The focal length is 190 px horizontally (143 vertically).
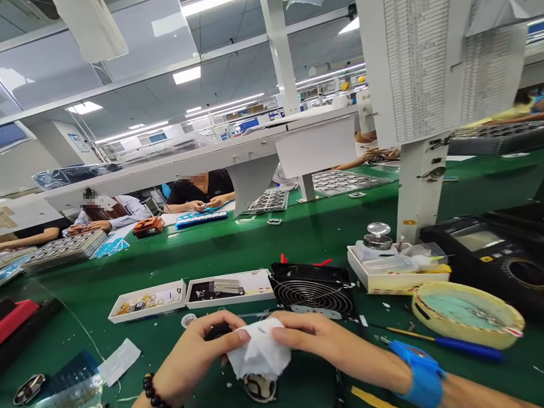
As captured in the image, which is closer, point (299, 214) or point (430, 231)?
point (430, 231)

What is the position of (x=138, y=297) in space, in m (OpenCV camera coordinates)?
(-0.331, 0.319, 0.390)

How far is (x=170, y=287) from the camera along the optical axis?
41.0 cm

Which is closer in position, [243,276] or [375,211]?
[243,276]

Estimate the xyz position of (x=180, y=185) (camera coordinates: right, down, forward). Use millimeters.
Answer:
(-557, -156, 1048)

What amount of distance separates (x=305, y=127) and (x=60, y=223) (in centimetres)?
180.8

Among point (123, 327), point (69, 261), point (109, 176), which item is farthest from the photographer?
point (69, 261)

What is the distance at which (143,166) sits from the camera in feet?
0.928

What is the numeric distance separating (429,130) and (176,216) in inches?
38.99

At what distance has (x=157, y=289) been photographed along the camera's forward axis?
40.2cm

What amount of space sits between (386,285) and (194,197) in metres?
1.006

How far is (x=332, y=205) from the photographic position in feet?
3.042

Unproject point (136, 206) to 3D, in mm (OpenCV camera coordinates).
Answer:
(-936, 21, 1093)

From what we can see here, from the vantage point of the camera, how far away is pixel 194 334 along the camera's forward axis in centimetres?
22.7

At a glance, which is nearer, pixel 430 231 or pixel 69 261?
pixel 430 231

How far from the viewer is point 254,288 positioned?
43.4 cm

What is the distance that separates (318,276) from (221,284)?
0.768 feet

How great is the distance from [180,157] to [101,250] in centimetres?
88.1

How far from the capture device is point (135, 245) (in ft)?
2.980

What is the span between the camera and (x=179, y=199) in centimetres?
107.2

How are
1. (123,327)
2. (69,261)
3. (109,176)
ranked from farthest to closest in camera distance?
1. (69,261)
2. (123,327)
3. (109,176)

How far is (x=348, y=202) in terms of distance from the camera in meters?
0.922

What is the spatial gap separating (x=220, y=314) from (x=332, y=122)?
0.442m
